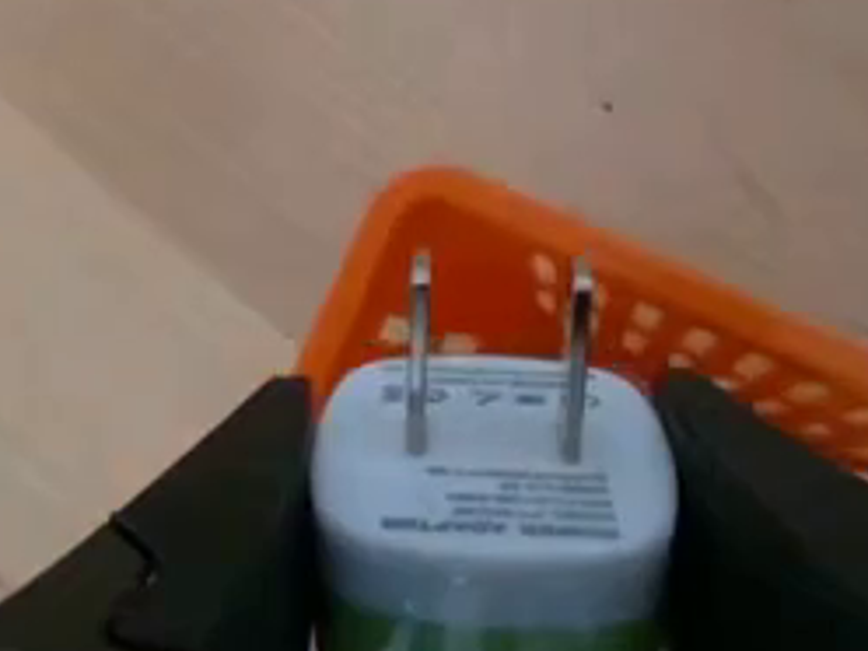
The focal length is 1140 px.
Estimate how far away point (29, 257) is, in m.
0.206
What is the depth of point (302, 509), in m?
0.086
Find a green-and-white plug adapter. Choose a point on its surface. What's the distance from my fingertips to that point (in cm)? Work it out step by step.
Where the fingertips would meet: at (494, 427), depth ≈ 10.9 cm
Green-and-white plug adapter: at (495, 470), depth ≈ 8.8 cm
Forward = object depth - fingertip depth = 8.8 - 10.9 = -2.1 cm
Right of the fingertips ≈ -0.2 cm
Down from the fingertips ≈ 0.0 cm
Total distance = sqrt(forward^2 + right^2 + down^2) = sqrt((-2.1)^2 + (-0.2)^2 + 0.0^2) = 2.1 cm
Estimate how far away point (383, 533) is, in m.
0.083
